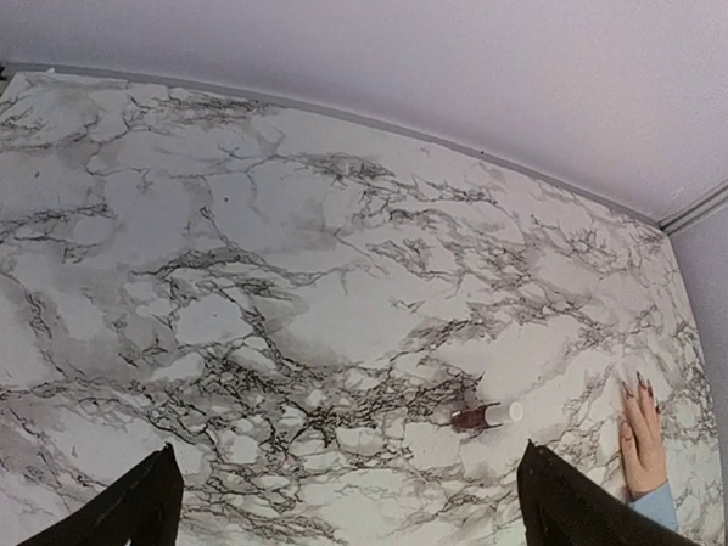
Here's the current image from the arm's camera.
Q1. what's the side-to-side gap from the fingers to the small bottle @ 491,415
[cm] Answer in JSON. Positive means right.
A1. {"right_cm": 12.6}

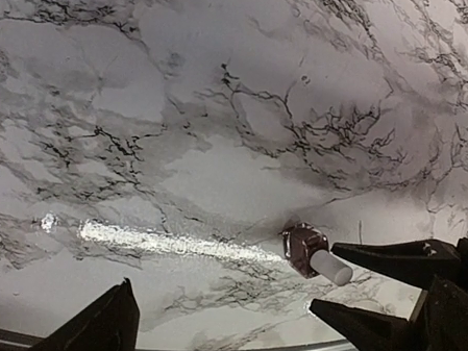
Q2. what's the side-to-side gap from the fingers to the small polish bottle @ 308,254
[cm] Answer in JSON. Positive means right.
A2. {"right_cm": 2.0}

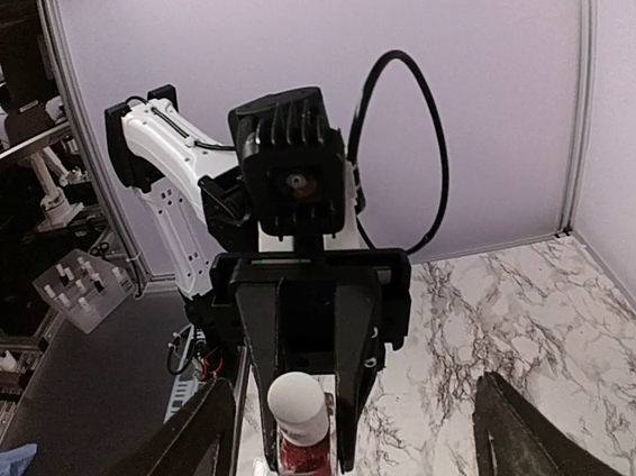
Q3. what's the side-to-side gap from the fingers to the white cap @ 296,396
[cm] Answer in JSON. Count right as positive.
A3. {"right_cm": -1.6}

